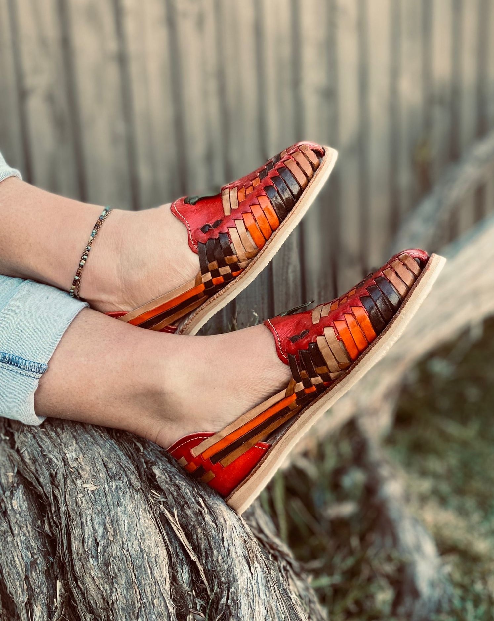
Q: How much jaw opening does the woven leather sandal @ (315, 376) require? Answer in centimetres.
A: It's about 7.8 centimetres across.
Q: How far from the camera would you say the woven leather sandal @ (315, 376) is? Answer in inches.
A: Roughly 24.8 inches.
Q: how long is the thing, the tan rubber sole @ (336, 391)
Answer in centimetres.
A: Somewhere around 24.2 centimetres.
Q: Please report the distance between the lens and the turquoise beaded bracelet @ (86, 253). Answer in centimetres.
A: Close to 65.4 centimetres.
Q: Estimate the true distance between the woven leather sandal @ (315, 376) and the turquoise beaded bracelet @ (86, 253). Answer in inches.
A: Approximately 7.9 inches.
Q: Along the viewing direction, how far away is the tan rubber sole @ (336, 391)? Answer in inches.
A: I'd say 24.7 inches.
